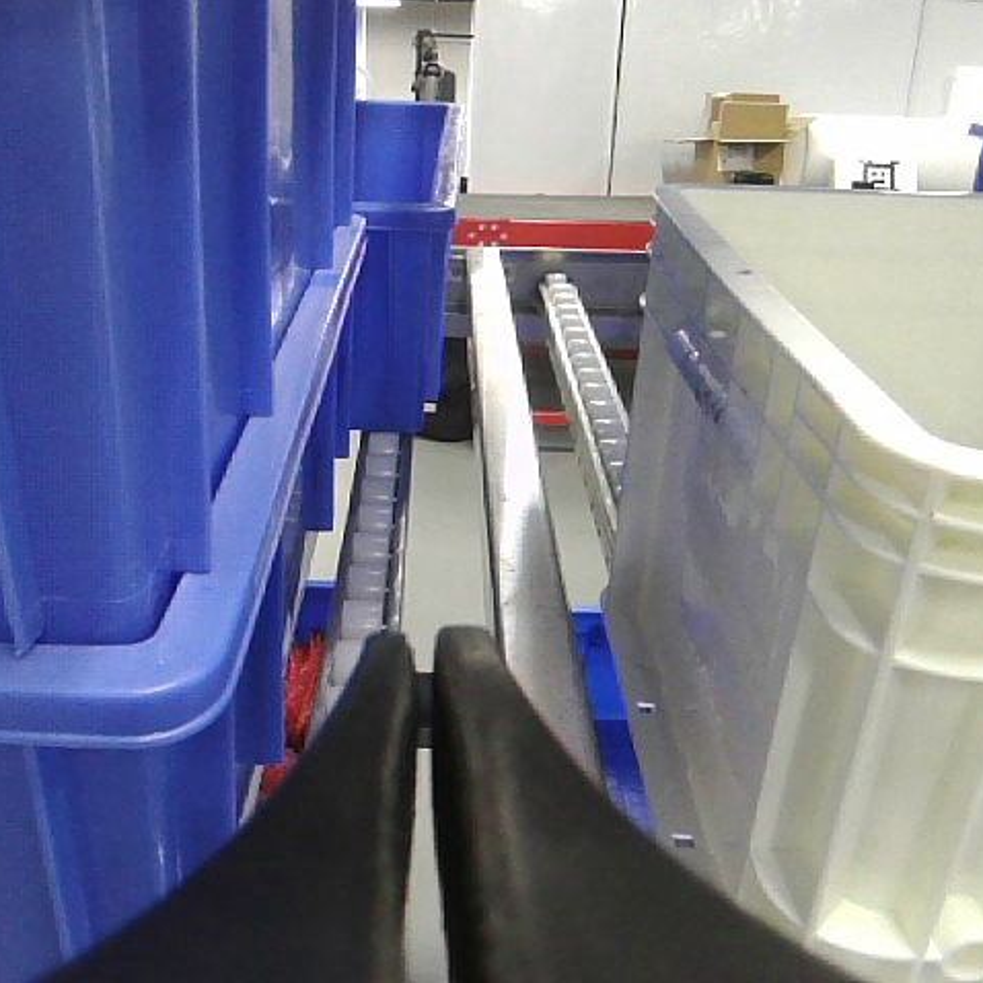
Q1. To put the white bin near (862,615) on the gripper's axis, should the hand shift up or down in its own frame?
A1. down

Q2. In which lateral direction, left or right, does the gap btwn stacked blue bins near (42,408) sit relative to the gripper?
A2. left

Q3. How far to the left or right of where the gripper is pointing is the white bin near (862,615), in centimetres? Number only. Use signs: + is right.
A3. 10.5

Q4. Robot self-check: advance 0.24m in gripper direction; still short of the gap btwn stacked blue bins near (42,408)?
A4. no

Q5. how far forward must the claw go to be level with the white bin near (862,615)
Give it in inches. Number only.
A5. 4.2

